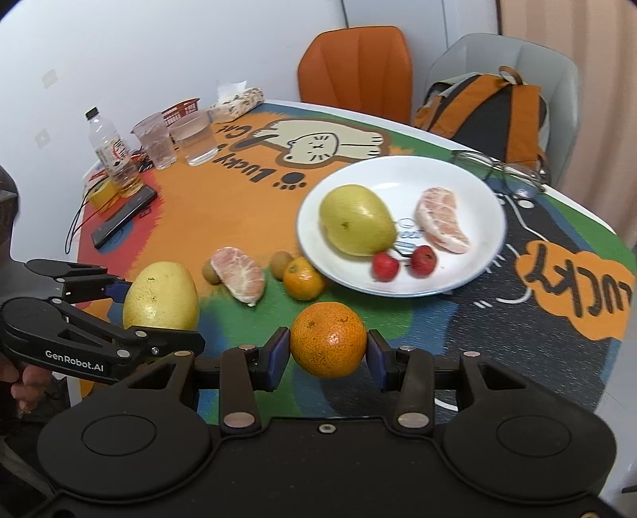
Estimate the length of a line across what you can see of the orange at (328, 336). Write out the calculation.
Actual span ≈ 3.6 cm
Opposite edges: (328, 301), (328, 377)
Apparent span = 377 − 301 = 76 px
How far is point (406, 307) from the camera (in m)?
0.25
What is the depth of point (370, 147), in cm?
45.3
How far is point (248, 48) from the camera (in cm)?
85.6
